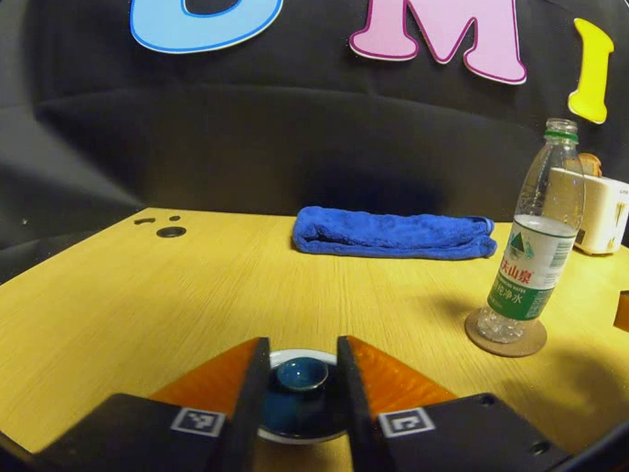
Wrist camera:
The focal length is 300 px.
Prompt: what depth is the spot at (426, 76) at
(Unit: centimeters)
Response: 39.1 cm

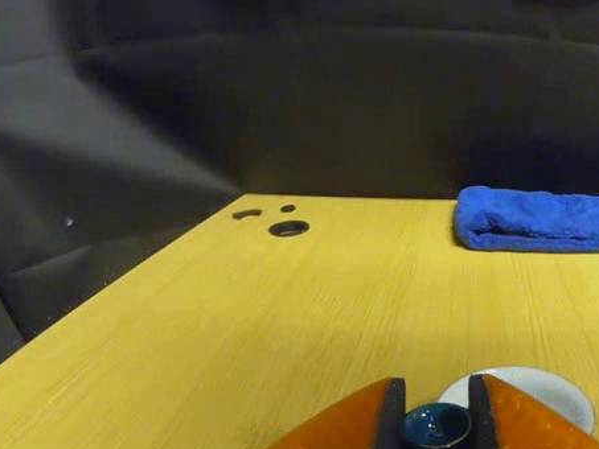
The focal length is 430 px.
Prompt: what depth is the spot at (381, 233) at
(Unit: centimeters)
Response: 52.4 cm

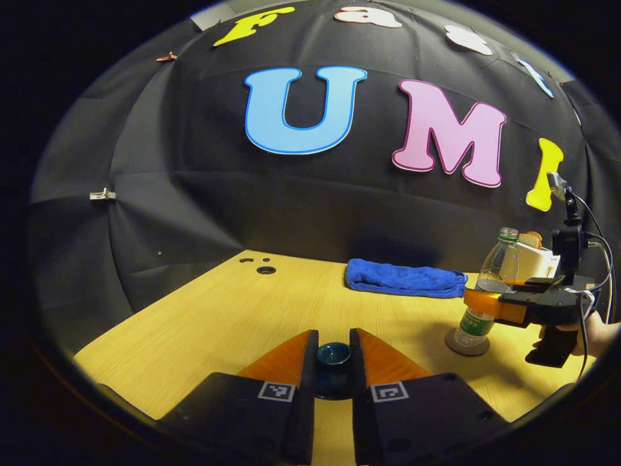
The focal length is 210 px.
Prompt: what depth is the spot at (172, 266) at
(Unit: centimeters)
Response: 61.9 cm

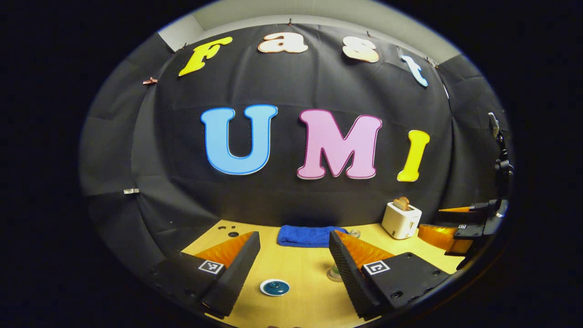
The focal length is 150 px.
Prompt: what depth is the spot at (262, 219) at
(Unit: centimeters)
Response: 67.6 cm

